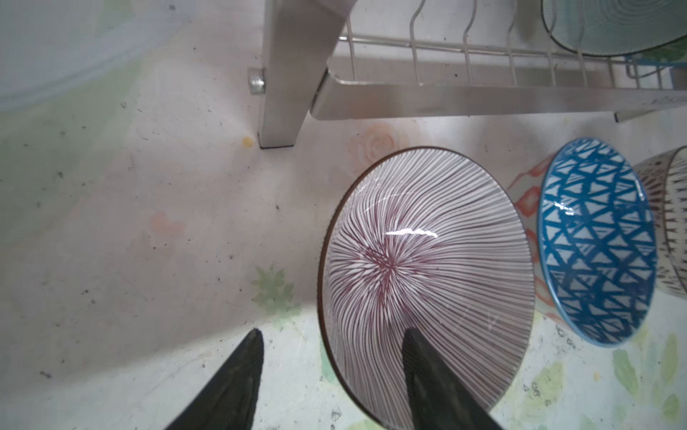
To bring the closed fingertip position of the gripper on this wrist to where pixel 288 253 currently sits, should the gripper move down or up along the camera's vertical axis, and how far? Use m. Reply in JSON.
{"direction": "up", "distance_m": 0.026}

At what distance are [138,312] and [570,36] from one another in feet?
1.079

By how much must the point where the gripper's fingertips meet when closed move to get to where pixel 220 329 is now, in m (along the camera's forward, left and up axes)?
(0.031, 0.059, -0.008)

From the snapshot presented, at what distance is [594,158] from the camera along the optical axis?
162mm

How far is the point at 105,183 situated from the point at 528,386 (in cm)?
31.2

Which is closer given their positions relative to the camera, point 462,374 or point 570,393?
point 462,374

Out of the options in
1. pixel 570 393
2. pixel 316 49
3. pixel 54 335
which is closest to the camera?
pixel 316 49

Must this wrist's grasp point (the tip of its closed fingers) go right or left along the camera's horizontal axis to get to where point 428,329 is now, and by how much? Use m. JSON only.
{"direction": "right", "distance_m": 0.056}

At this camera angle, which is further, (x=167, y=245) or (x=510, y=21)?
(x=510, y=21)

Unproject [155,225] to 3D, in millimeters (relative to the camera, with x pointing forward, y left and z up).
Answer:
(121, 90, -9)

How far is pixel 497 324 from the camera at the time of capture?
126 mm

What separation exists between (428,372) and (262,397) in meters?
0.100

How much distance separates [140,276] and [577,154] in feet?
0.875

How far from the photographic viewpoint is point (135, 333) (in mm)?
113

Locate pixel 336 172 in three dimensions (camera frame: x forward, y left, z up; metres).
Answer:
(0.155, -0.001, 0.021)

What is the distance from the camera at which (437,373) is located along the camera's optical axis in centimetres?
7.0

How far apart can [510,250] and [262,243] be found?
134 mm

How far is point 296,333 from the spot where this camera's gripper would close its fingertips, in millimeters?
51

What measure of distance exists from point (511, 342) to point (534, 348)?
118 millimetres

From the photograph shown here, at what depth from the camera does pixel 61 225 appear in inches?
4.31

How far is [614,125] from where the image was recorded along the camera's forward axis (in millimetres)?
262

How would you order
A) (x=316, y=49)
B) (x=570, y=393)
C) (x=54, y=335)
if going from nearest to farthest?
(x=316, y=49) < (x=54, y=335) < (x=570, y=393)

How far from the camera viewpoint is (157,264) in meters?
0.119

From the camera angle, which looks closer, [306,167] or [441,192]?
[441,192]

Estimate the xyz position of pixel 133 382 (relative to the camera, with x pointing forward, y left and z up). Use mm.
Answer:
(111, 93, -76)

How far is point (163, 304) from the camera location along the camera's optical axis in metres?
0.118

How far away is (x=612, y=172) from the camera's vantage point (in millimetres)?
165
